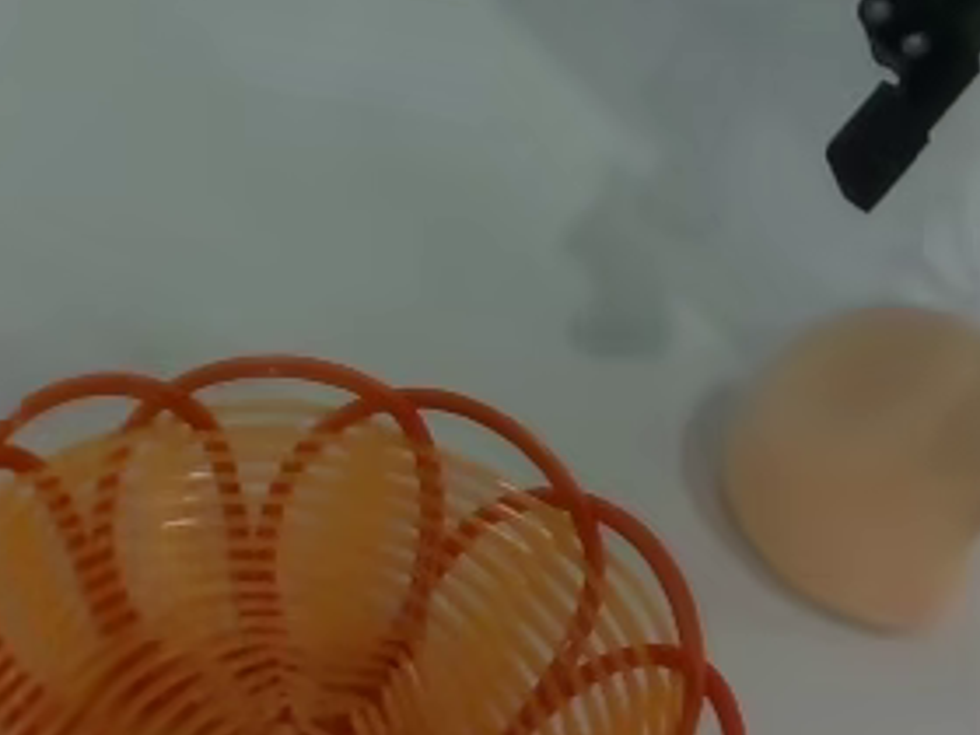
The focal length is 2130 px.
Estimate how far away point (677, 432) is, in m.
0.428
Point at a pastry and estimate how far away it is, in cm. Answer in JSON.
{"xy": [873, 460], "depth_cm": 39.8}
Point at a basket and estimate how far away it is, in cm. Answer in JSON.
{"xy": [526, 680], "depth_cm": 34.5}
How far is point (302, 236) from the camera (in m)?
0.434
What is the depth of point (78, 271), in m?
0.409
